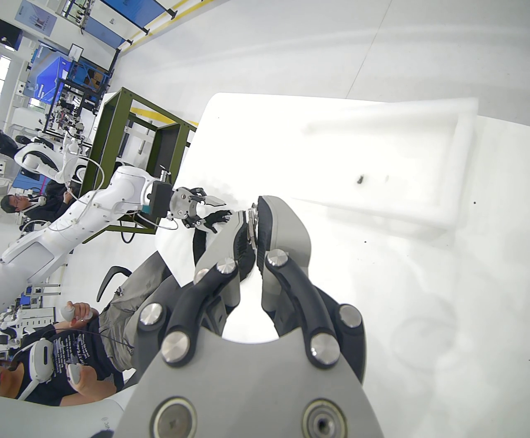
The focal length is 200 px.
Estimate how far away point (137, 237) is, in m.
2.295
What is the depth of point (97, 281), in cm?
287.1
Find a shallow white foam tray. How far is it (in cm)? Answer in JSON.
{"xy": [409, 151], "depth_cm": 27.3}
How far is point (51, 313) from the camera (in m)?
4.003
